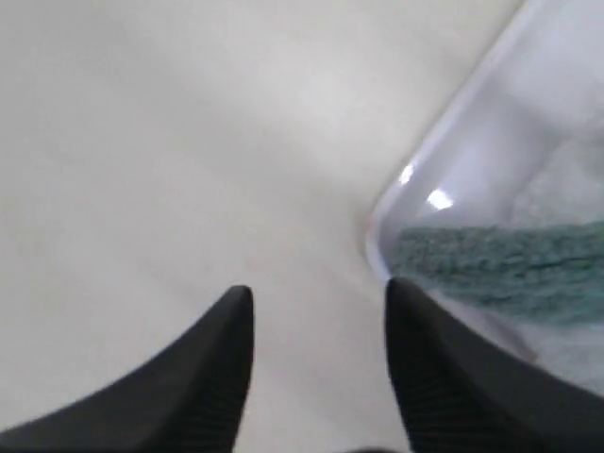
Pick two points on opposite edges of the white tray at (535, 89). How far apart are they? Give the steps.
Real span ≈ 5.1 cm
Edges: (449, 108), (534, 171)
Span in pixels = sqrt((534 - 449)^2 + (171 - 108)^2) = 106 px
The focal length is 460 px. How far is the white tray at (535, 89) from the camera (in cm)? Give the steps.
Distance from the camera = focal length * real span / span in pixels = 460 * 5.1 / 106 = 22.1 cm
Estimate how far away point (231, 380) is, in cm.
9.5
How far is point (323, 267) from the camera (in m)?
0.247
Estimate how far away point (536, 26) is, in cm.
22.4
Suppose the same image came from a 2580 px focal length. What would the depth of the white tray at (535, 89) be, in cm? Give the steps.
Distance from the camera = focal length * real span / span in pixels = 2580 * 5.1 / 106 = 124.1 cm
